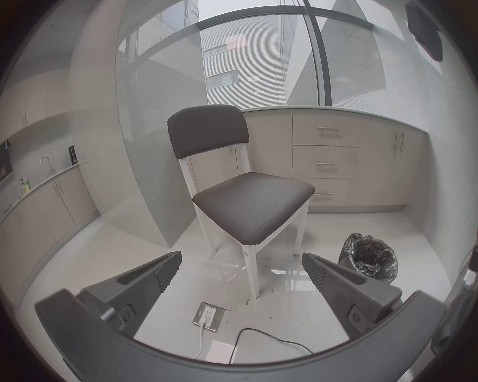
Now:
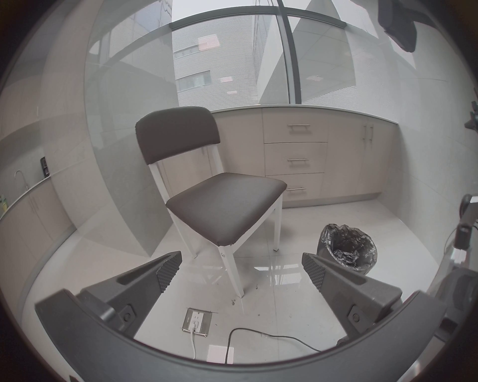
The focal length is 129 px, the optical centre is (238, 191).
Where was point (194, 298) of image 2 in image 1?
[208, 293]
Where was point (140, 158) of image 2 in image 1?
[170, 152]
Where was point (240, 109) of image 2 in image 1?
[269, 109]
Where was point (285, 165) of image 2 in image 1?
[313, 168]
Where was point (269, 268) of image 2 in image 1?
[286, 272]
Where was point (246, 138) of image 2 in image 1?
[274, 139]
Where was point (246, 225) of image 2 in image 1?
[272, 226]
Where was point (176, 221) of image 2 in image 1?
[200, 216]
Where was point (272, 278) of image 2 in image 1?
[288, 282]
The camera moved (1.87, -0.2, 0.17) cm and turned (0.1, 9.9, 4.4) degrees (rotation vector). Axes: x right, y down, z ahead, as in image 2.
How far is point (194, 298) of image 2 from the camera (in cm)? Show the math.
In image 1: (208, 293)
Lens distortion: too large to triangulate
Depth: about 49.0 cm
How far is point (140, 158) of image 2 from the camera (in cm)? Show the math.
In image 1: (170, 152)
Lens distortion: too large to triangulate
Depth: about 68.8 cm
